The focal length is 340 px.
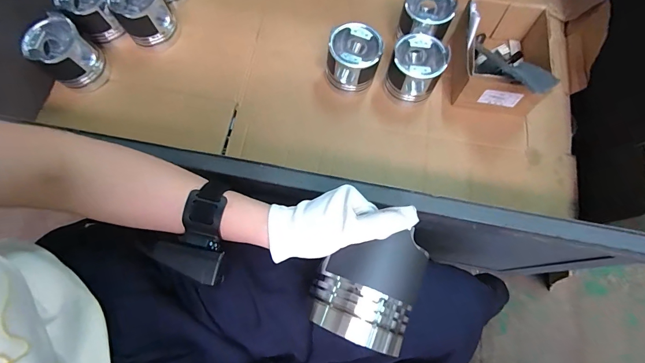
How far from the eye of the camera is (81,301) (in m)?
0.30

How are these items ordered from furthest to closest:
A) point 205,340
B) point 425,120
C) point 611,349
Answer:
point 611,349 > point 425,120 > point 205,340

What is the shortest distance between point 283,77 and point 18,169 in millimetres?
499

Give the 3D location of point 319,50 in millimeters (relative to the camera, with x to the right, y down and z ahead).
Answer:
(-5, -275, 707)

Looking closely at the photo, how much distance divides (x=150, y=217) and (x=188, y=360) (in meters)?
0.15

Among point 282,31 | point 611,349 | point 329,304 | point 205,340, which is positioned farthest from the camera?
point 611,349

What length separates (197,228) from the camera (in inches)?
12.57

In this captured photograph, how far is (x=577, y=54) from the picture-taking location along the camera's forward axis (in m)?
0.69

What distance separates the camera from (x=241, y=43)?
725 mm

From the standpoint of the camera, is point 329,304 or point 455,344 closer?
point 329,304

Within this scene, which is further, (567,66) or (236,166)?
(567,66)

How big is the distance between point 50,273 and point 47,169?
0.10 metres

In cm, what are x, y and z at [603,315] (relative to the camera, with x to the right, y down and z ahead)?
(79.8, 38.1, 95.6)

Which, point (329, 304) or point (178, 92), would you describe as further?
point (178, 92)

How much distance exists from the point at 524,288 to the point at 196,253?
3.324ft

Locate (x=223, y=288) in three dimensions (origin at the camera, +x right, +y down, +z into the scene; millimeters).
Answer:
(-111, 120, 377)

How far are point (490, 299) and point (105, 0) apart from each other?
799 millimetres

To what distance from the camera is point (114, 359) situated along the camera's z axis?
309 mm

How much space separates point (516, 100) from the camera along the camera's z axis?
625mm

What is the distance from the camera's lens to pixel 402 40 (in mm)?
618

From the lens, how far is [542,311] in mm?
969

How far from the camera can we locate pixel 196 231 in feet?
1.06

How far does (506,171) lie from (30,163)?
2.251ft
